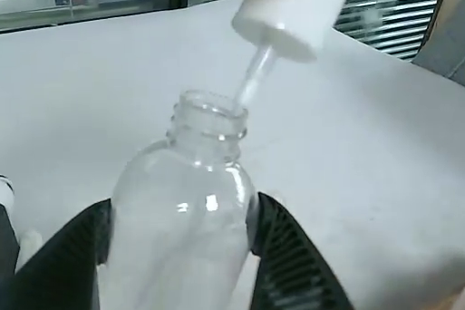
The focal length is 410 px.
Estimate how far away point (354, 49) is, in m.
0.579
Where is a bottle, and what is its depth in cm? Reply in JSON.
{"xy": [184, 198], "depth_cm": 12.0}
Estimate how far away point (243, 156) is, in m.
0.391
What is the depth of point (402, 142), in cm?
40.7
